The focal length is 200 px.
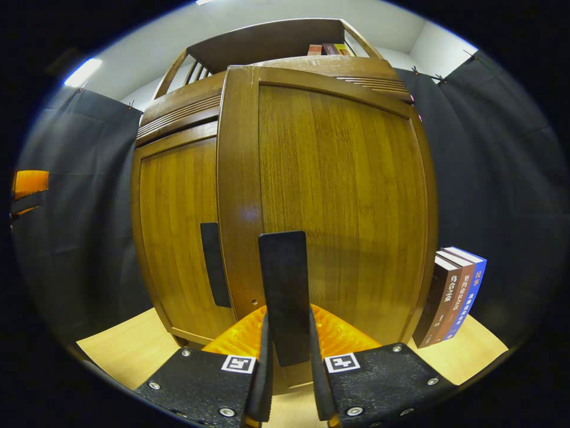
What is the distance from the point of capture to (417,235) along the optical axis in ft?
0.724

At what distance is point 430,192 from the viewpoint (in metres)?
0.222

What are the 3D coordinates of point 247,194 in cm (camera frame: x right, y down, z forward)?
(-3.2, -1.9, 15.8)

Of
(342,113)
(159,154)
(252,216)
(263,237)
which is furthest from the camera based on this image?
(159,154)

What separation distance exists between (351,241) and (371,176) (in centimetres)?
8.9

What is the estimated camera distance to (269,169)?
171 millimetres

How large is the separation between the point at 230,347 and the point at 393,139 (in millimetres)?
296

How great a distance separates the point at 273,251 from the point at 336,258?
100mm

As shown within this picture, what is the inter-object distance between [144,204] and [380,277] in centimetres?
42.4

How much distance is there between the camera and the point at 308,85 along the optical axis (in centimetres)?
17.6

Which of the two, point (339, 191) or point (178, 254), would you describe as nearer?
point (339, 191)

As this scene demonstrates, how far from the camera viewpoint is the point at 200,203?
28.5cm

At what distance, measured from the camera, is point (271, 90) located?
0.168m

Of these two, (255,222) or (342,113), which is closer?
(255,222)

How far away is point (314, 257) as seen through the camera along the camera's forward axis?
18.8cm

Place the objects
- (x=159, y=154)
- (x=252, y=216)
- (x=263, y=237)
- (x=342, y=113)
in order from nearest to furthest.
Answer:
1. (x=263, y=237)
2. (x=252, y=216)
3. (x=342, y=113)
4. (x=159, y=154)

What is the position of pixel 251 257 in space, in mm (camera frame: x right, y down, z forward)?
(-29, 43, 159)

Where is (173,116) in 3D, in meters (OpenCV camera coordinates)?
(-0.225, -0.226, 0.286)

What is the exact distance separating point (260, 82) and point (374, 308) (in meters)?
0.351

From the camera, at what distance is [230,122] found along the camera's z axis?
5.93 inches

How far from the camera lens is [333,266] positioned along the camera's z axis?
19.4cm

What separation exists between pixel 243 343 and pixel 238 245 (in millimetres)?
91

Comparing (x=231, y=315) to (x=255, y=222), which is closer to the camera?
(x=255, y=222)
